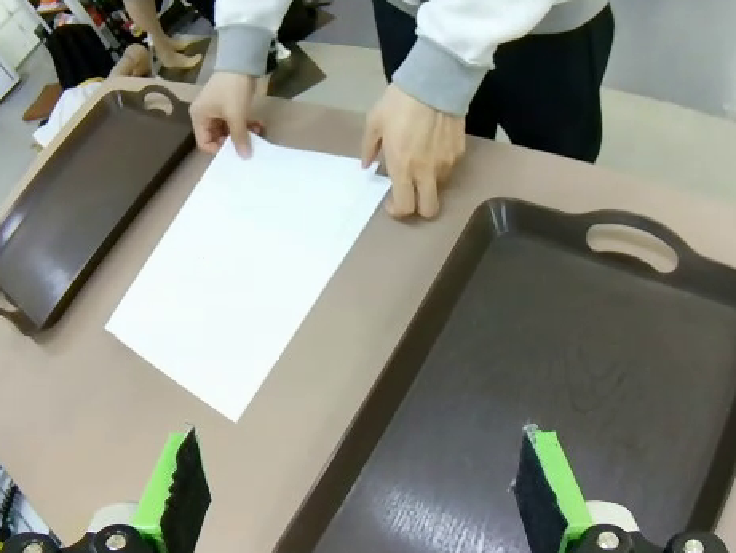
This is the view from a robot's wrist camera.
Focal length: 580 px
Q: Estimate the distance from the camera to pixel (10,183). [cm]
A: Pixel (10,183) is at a depth of 257.6 centimetres.
Q: What's the camera's distance to pixel (64,42)? [cm]
A: Pixel (64,42) sits 247.4 centimetres from the camera.
Q: What's the distance to pixel (160,419) from the camera position? [cm]
A: The z-distance from the camera to pixel (160,419) is 54.1 centimetres.
Q: What's the distance from my viewpoint to pixel (184,127)? [cm]
A: The photo places pixel (184,127) at a depth of 77.9 centimetres.
Q: How much distance separates the camera from pixel (96,19)? [cm]
A: The range from the camera to pixel (96,19) is 266.4 centimetres.
Q: Find the distance between pixel (339,545) and the camera. [cm]
A: The distance from the camera to pixel (339,545) is 42.2 centimetres.
